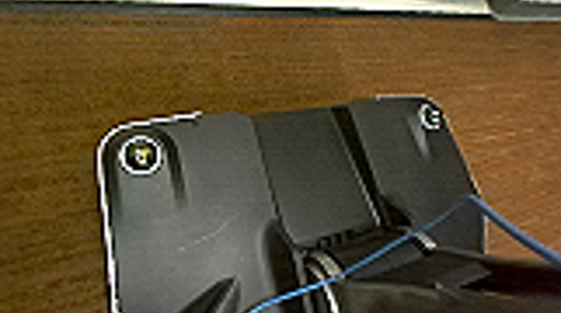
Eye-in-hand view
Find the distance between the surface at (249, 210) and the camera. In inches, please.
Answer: Approximately 18.1 inches.
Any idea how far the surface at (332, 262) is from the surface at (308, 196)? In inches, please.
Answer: The distance is about 6.0 inches.
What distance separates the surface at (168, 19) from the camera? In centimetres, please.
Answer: The camera is 83.5 centimetres from the surface at (168, 19).
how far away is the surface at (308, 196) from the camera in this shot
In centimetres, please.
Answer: The depth is 52.8 centimetres.
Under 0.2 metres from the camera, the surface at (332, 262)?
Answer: Nope
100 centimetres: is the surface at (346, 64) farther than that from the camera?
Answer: Nope
